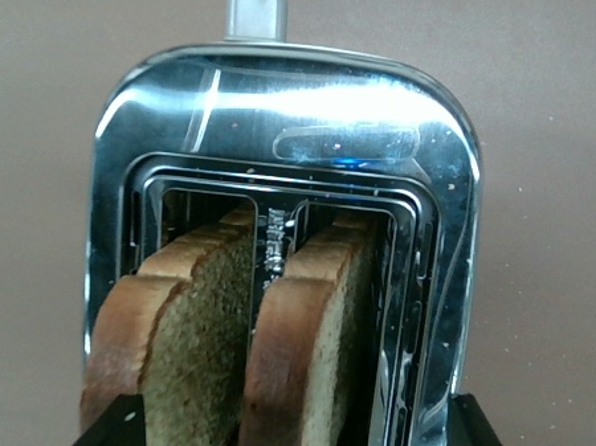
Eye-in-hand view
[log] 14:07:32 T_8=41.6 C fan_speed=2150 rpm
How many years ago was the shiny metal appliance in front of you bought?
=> I can't tell from a photo
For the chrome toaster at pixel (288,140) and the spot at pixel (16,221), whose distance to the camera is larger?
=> the spot at pixel (16,221)
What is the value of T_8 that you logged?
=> 41.6 C
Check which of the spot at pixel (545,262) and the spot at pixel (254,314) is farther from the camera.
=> the spot at pixel (545,262)
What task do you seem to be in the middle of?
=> Toasting bread
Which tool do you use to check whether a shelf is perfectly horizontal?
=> A spirit level
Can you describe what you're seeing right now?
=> I see a shiny metal toaster with a slice of bread in each of its two slots, on a plain brownish surface with a few crumbs.
